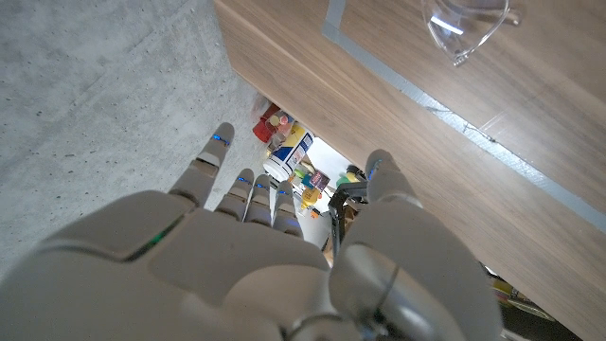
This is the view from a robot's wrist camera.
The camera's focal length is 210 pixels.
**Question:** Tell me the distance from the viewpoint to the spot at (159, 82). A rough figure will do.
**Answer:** 38 cm.

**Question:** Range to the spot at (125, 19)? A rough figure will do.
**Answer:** 28 cm.

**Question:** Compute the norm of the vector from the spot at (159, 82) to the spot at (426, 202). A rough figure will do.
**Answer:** 55 cm.

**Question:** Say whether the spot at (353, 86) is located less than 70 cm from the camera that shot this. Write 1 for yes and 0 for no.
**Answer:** 1

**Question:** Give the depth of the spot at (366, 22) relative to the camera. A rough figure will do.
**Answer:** 23 cm.

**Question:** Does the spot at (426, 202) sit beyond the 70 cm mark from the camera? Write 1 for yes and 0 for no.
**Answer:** 0

